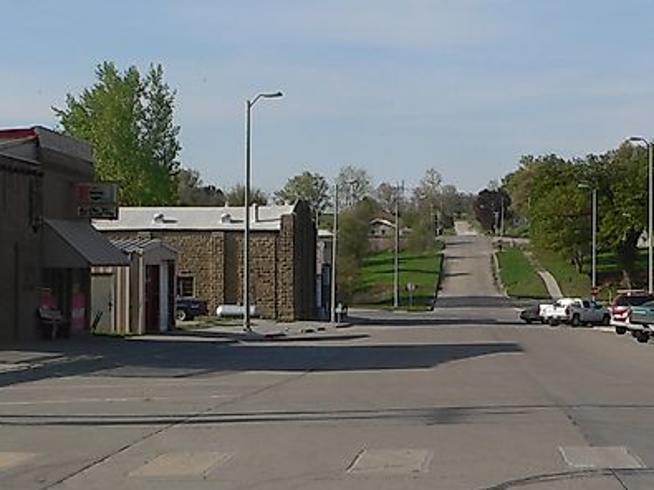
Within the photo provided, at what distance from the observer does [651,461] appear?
46.3 feet

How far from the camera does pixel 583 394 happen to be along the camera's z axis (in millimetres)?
23149

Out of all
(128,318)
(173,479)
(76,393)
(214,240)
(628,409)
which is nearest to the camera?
(173,479)

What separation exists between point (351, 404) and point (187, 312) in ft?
174

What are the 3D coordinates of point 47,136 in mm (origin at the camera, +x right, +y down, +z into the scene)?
(-7832, -3050, 43847)

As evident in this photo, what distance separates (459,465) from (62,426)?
6.44 meters

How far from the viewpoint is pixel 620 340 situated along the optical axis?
1997 inches

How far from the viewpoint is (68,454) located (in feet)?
50.9

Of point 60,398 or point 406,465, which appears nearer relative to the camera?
point 406,465

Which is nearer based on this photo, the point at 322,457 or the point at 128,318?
the point at 322,457

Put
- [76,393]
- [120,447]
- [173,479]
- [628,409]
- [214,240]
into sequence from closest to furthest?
[173,479], [120,447], [628,409], [76,393], [214,240]

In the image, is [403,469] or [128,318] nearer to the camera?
[403,469]

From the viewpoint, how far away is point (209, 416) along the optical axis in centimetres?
1996

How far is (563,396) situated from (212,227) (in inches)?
2268

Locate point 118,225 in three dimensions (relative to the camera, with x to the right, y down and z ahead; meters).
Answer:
(-10.77, -0.99, 80.50)

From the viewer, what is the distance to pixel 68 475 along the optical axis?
13794 mm

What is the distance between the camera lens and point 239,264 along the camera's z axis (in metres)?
80.2

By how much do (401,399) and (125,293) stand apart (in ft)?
103

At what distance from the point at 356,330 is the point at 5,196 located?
28.1 metres

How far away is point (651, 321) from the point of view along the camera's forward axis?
45.5m

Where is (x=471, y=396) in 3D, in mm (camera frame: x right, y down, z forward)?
(2171, 2291, 22954)

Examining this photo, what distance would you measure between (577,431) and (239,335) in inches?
1495

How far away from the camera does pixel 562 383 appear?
26119mm
